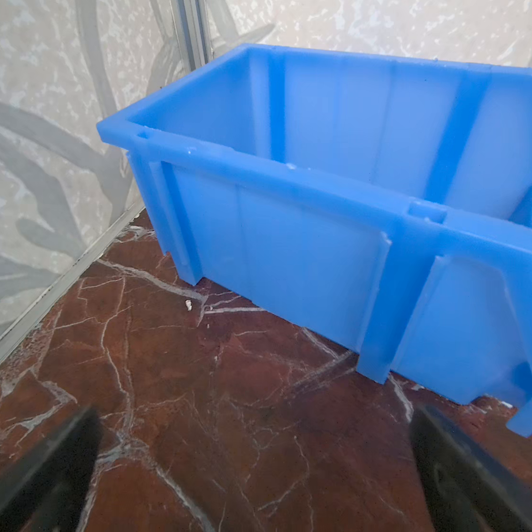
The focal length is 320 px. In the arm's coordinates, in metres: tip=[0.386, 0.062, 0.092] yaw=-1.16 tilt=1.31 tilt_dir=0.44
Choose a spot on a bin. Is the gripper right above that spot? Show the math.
Bin: pixel (324, 237)
Going straight down, the gripper lands at: (268, 504)
Gap right in the image ~ 0.033 m
Gap up in the image ~ 0.073 m
Image right, in the arm's axes = (cos(yaw), sin(yaw)) = (cos(-1.16), sin(-1.16)) = (0.399, -0.917)
Image up, in the arm's axes = (-sin(yaw), cos(yaw)) = (0.917, 0.399)
Move = gap right * image right + gap up * image up = 0.033 * (0.399, -0.917) + 0.073 * (0.917, 0.399) = (0.080, -0.001) m
Target = tip + move = (0.386, 0.062) + (0.080, -0.001) = (0.466, 0.061) m
Distance to move = sqrt(0.080**2 + (-0.001)**2) = 0.080 m
Lined up (within 0.02 m)? 0.080 >= 0.02, so no
